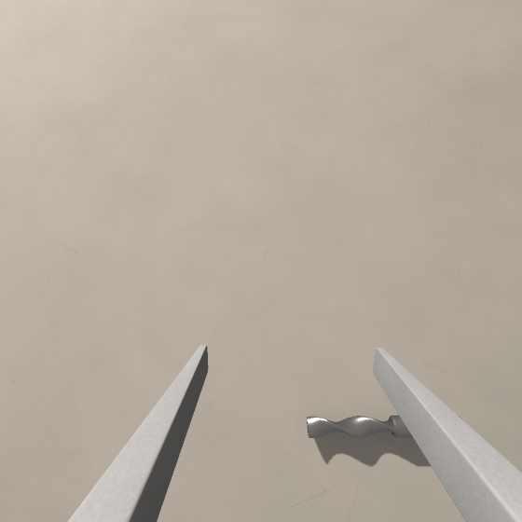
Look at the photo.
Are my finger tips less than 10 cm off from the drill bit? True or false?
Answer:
true
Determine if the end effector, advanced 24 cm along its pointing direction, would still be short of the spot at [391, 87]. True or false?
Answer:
false
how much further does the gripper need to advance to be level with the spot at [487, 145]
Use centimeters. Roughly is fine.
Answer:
9 cm
